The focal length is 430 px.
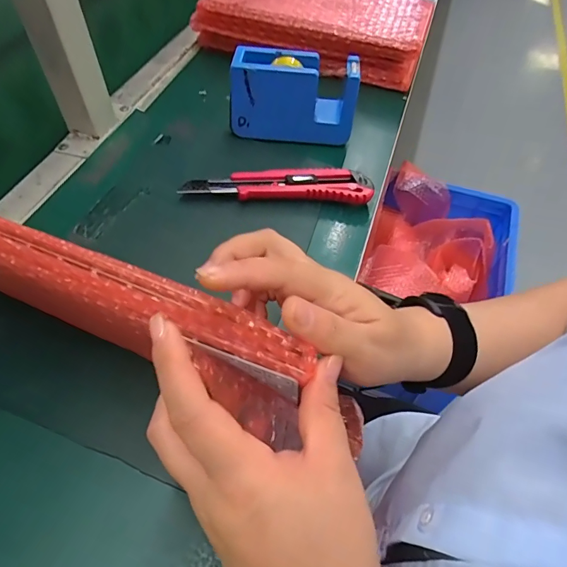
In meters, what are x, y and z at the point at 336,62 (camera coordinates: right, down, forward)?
(0.068, -0.284, 0.548)

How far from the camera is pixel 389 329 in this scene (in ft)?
0.764

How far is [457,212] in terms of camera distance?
103.0 centimetres

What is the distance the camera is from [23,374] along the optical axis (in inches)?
12.09

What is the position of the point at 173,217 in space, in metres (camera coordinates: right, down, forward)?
(-0.102, -0.061, 0.396)

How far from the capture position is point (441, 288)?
860 millimetres

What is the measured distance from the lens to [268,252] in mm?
241

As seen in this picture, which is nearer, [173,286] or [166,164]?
[173,286]

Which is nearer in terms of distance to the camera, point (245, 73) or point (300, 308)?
point (300, 308)

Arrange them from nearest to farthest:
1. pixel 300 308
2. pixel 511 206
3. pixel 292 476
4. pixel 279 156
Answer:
pixel 292 476
pixel 300 308
pixel 279 156
pixel 511 206

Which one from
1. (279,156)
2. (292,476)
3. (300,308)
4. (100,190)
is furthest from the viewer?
(279,156)

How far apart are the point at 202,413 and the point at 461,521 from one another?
0.126 m

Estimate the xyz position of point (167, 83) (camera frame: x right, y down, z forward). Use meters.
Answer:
(-0.145, -0.249, 0.531)

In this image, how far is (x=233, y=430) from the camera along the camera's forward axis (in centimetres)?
17.4

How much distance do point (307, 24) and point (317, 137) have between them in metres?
0.166

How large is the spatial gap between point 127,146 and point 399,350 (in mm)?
370

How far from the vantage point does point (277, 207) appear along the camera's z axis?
40.8 cm

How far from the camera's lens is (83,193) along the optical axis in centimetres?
41.2

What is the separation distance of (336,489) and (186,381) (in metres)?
0.079

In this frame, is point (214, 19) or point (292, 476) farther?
point (214, 19)

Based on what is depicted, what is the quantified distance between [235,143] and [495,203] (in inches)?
29.47

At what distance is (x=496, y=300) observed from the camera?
341 millimetres

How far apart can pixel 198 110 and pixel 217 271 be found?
1.200ft
